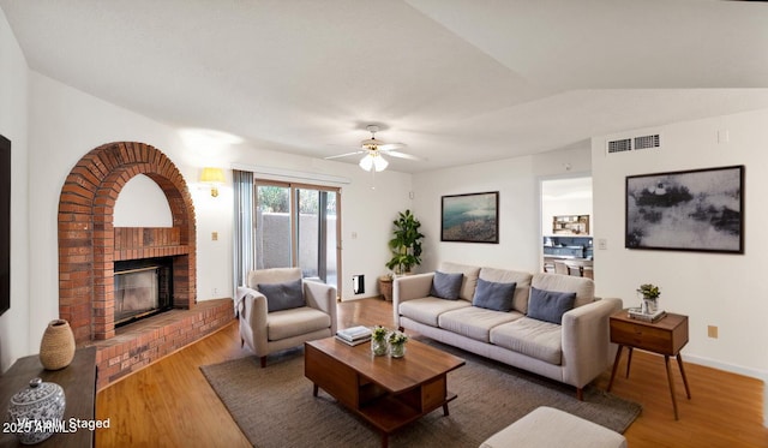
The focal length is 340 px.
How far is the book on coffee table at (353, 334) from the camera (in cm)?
296.1
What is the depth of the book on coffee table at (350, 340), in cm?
290.8
